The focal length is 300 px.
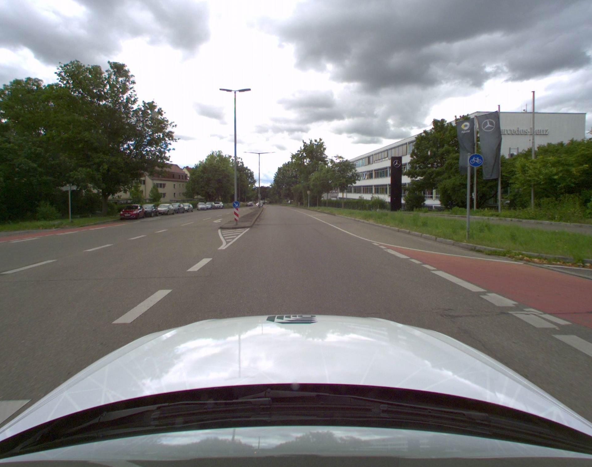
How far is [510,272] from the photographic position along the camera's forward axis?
6416mm

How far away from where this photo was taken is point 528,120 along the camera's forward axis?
36.6 m

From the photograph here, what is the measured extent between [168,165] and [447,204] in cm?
3143

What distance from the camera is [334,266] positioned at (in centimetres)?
731

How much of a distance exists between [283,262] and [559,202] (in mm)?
17330

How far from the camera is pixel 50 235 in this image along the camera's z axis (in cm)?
1538

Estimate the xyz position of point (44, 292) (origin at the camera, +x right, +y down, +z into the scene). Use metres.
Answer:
(-4.54, 1.03, 5.42)

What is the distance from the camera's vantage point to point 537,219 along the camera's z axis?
597 inches

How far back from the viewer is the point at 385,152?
64.2 metres

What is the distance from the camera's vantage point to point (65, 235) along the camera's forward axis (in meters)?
15.6

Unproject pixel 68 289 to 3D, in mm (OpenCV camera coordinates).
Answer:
(-4231, 1009, 5599)

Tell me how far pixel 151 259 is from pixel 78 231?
1350 cm

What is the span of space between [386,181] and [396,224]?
53.0m

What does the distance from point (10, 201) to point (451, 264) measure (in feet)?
119

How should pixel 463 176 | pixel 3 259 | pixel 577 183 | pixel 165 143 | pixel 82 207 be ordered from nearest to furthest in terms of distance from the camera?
pixel 3 259 → pixel 577 183 → pixel 463 176 → pixel 165 143 → pixel 82 207

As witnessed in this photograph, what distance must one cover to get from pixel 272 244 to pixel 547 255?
7719 mm

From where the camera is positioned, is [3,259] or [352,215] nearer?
[3,259]

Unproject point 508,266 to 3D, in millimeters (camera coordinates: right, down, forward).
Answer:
(4728, 700, 7000)

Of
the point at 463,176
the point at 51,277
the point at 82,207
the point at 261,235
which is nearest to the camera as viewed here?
the point at 51,277

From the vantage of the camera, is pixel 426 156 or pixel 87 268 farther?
pixel 426 156

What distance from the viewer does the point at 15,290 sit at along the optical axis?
5523 millimetres

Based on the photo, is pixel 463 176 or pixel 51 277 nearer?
pixel 51 277

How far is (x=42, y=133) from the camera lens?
1253 inches
